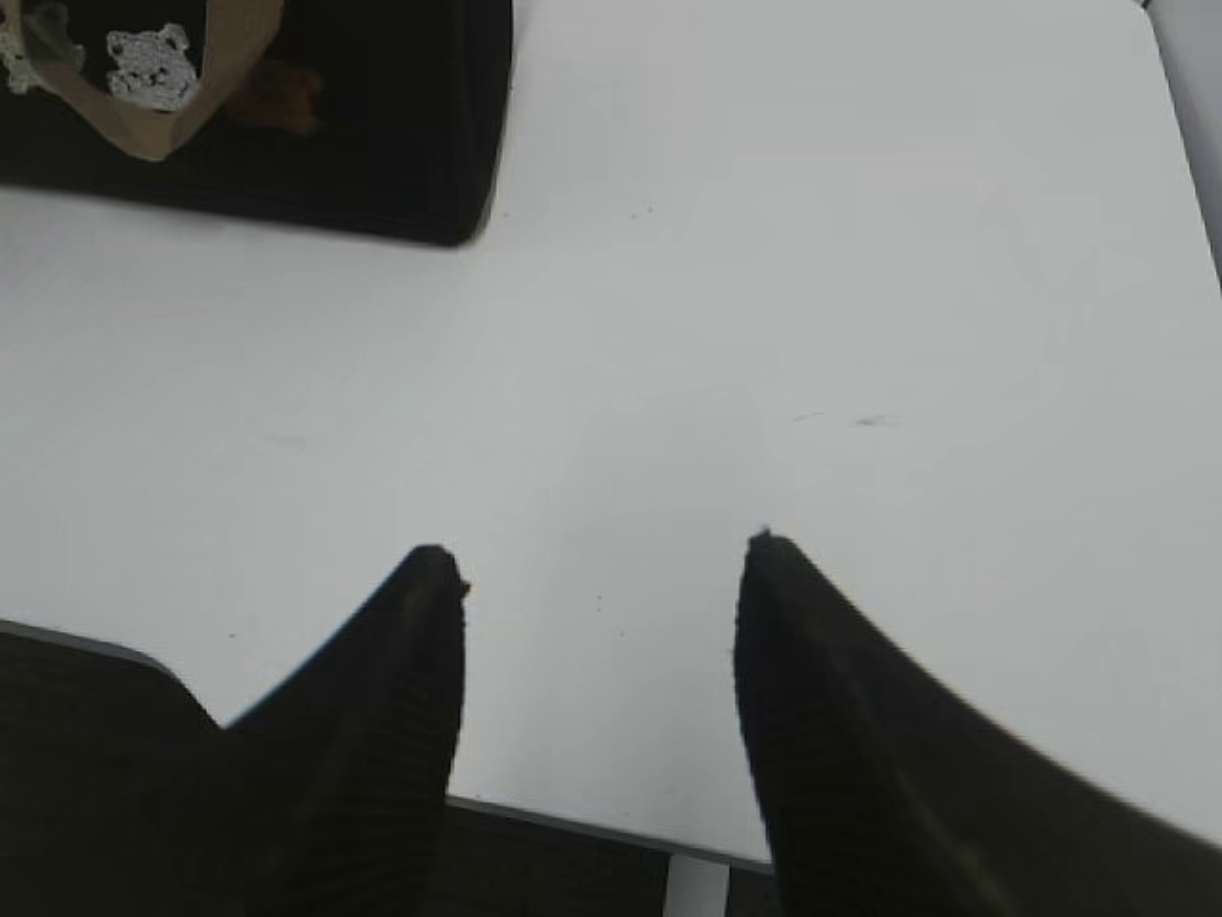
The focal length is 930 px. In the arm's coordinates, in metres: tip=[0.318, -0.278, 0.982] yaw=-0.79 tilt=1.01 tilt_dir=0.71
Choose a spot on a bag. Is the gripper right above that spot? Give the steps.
Bag: at (363, 117)
Going straight down, the gripper lands at: (526, 878)
Gap right in the picture ≈ -0.076 m
Gap up in the picture ≈ 0.263 m
Picture right, in the arm's axes = (cos(yaw), sin(yaw)) = (cos(-0.79), sin(-0.79)) = (0.704, -0.710)
Picture up, in the arm's axes = (-sin(yaw), cos(yaw)) = (0.710, 0.704)
Move = gap right × picture right + gap up × picture up = -0.076 × (0.704, -0.710) + 0.263 × (0.710, 0.704) = (0.133, 0.239) m
Target = tip + move = (0.318, -0.278) + (0.133, 0.239) = (0.451, -0.039) m
Distance to move = √(0.133² + 0.239²) = 0.274 m
Lined up (within 0.02 m)? 0.274 ≥ 0.02, so no
